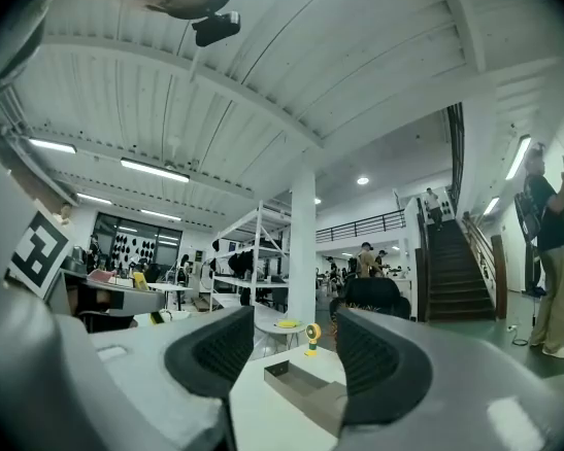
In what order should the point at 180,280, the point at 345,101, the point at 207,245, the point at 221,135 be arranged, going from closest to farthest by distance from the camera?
the point at 345,101
the point at 221,135
the point at 180,280
the point at 207,245

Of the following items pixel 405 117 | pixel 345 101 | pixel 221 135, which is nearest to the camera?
pixel 405 117

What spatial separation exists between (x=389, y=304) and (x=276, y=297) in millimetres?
1855

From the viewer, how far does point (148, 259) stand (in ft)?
12.703

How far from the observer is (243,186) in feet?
10.617

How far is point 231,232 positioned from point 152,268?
2303mm

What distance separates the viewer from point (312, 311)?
1.635 metres

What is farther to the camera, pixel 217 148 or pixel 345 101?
pixel 217 148

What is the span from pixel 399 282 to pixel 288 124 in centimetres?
331.9

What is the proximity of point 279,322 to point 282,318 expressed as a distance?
1.010 feet

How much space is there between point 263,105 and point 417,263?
3.303m

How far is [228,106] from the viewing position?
151.7cm

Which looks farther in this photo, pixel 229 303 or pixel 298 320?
pixel 229 303

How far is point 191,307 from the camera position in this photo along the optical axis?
3.769 meters

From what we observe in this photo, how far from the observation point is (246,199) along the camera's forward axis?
3368mm

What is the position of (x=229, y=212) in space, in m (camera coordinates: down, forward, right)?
(-0.391, 4.573, -1.578)

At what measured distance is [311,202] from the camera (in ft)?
6.687

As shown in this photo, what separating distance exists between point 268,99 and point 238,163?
1.259 m

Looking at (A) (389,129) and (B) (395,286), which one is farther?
(A) (389,129)

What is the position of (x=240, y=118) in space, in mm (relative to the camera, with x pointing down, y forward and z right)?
(-1308, 1691, -517)

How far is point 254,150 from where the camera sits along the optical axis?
87.78 inches

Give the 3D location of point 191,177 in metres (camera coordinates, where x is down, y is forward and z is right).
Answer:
(-0.906, 2.678, -1.709)

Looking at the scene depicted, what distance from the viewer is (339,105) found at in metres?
1.421
